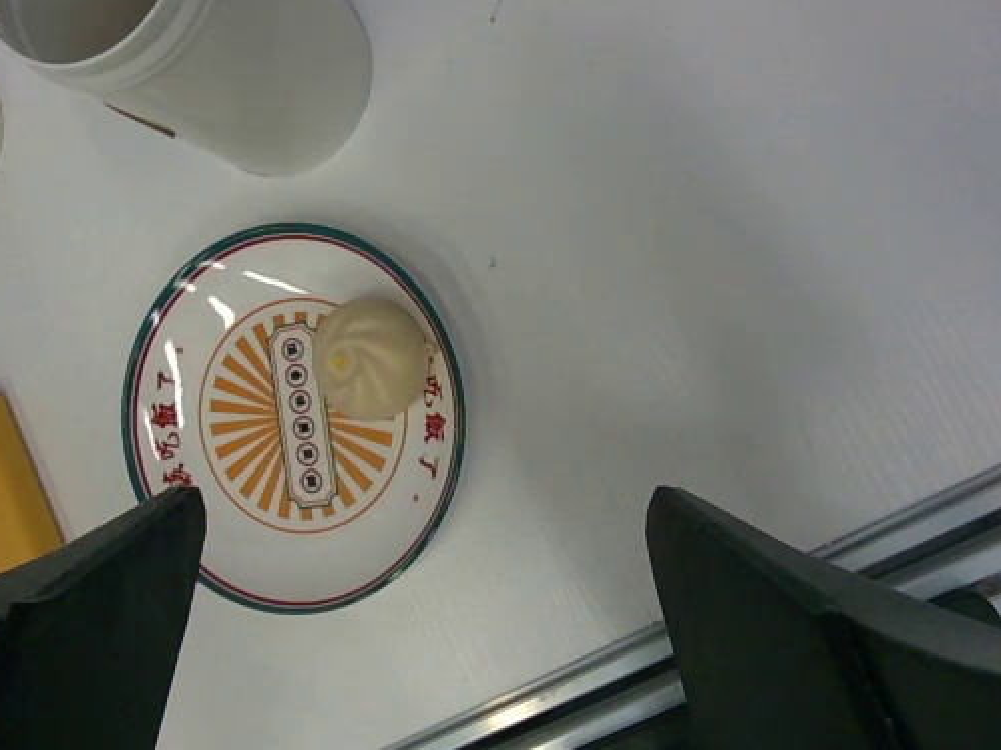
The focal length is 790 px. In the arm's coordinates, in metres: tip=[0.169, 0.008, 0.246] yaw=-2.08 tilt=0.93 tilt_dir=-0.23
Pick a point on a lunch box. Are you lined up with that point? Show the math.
Lunch box: pixel (183, 35)
Going straight down, the gripper lands at: (605, 449)
Error right in the image ≈ -0.132 m
Error up in the image ≈ 0.158 m
Image right, in the arm's axes = (cos(yaw), sin(yaw)) = (cos(-2.08), sin(-2.08)) = (-0.487, -0.873)
Image up, in the arm's axes = (-sin(yaw), cos(yaw)) = (0.873, -0.487)
Move = error right × image right + error up × image up = -0.132 × (-0.487, -0.873) + 0.158 × (0.873, -0.487) = (0.202, 0.038) m
Goal = tip + move = (0.169, 0.008) + (0.202, 0.038) = (0.371, 0.046) m
Length of the move = √(0.202² + 0.038²) = 0.206 m
Lined up (within 0.02 m)? 0.206 ≥ 0.02, so no
